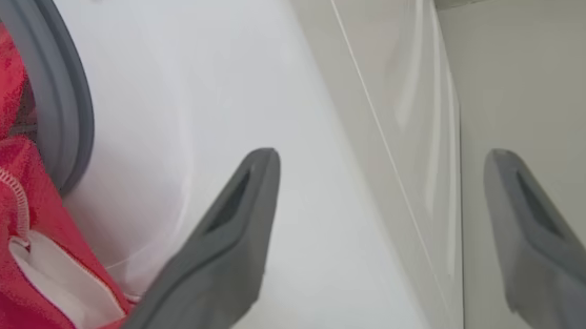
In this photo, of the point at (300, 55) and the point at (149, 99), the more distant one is the point at (149, 99).
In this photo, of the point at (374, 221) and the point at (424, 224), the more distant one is the point at (424, 224).
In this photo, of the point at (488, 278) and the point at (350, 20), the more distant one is the point at (488, 278).
